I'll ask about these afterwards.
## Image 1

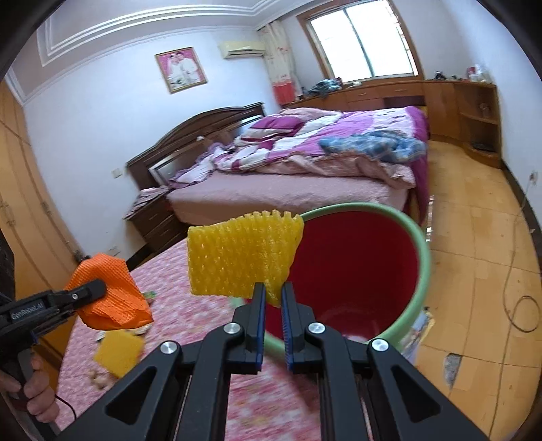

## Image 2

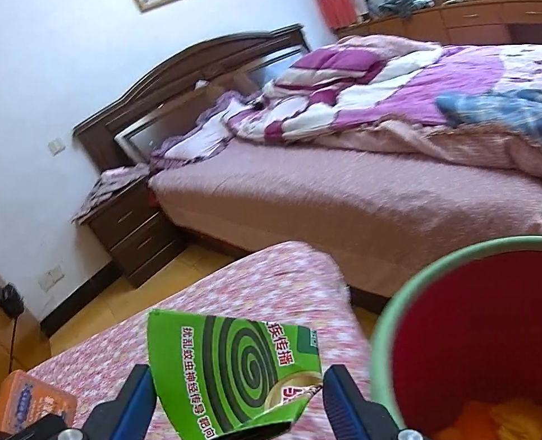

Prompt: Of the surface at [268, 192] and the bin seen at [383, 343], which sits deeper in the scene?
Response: surface at [268, 192]

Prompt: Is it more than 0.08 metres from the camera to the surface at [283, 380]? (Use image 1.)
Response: Yes

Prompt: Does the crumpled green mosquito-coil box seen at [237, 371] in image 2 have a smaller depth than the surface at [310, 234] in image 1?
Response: Yes

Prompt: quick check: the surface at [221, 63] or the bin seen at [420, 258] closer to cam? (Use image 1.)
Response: bin seen at [420, 258]

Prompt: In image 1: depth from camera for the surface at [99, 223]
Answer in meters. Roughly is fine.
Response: 1.60

